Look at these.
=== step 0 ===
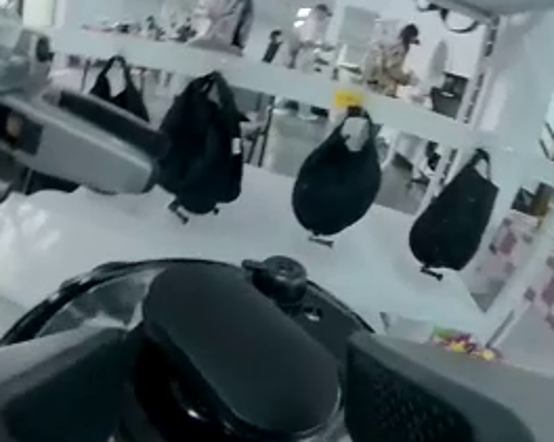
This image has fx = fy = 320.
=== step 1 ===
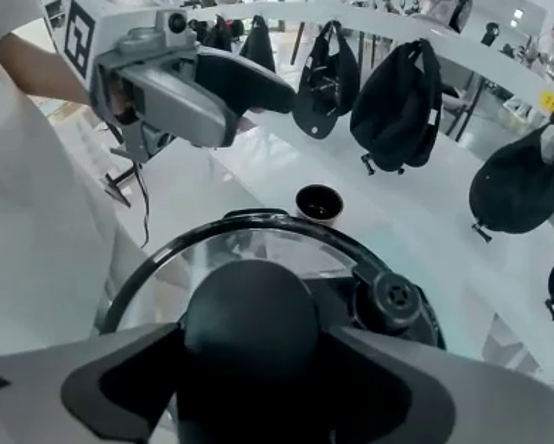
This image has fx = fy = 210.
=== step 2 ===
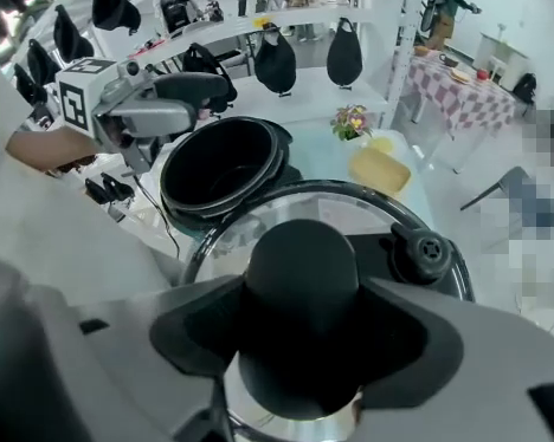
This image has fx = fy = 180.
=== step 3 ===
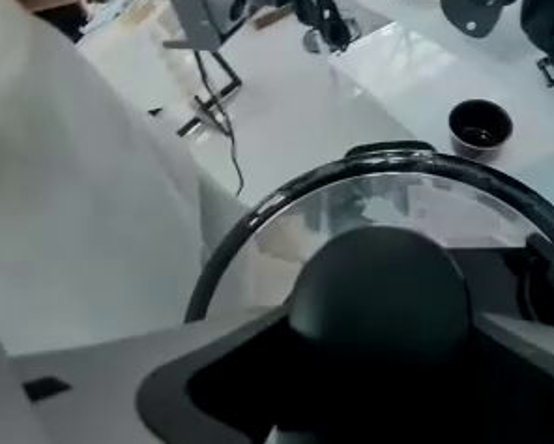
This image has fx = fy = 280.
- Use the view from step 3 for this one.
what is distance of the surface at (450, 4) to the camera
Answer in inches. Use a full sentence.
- By my estimate, the surface at (450, 4) is 14.4 inches from the camera.
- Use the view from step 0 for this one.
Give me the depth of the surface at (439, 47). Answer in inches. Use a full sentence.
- The range from the camera to the surface at (439, 47) is 123.9 inches.
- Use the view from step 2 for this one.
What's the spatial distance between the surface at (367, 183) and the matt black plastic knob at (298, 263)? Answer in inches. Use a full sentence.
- The distance of the surface at (367, 183) from the matt black plastic knob at (298, 263) is about 16.1 inches.
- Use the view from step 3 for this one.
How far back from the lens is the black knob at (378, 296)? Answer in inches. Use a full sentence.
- From the lens, the black knob at (378, 296) is about 3.7 inches away.
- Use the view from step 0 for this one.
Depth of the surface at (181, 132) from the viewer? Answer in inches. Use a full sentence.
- By my estimate, the surface at (181, 132) is 20.9 inches from the camera.
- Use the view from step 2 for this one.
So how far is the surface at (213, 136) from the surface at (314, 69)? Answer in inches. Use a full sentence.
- The direct distance between the surface at (213, 136) and the surface at (314, 69) works out to 42.5 inches.
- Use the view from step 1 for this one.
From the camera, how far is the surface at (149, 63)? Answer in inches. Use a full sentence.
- The estimated depth of the surface at (149, 63) from the camera is 4.6 inches.
